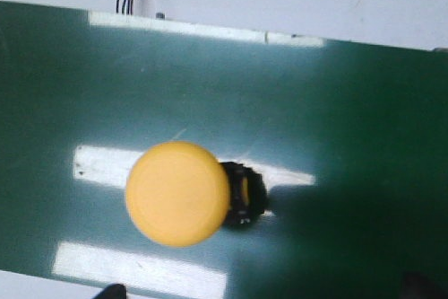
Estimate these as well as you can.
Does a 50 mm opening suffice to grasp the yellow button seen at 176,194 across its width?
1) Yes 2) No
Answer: 1) Yes
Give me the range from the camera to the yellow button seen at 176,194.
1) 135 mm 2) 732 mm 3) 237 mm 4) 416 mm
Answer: 1) 135 mm
